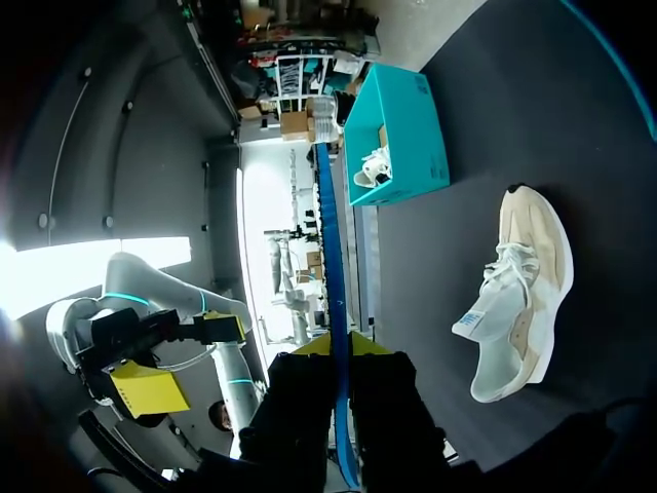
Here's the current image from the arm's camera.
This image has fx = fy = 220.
Q1. What depth would a depth sensor at the camera report for the shoe at pixel x=519, y=294?
A1. 0.16 metres

Q2. What's the spatial distance between point x=325, y=104 and the shoe at pixel x=519, y=294?
A2. 3.00 metres

Q3. Report the depth value at point x=333, y=87.
A3. 2.83 metres

Q4. Measure point x=366, y=118 to point x=333, y=87, straight line.
A4. 3.21 metres

Q5. What's the range from the camera to point x=235, y=276?
A5. 4.61 metres

Q6. dist point x=235, y=276 to point x=256, y=262?
A6. 0.63 metres

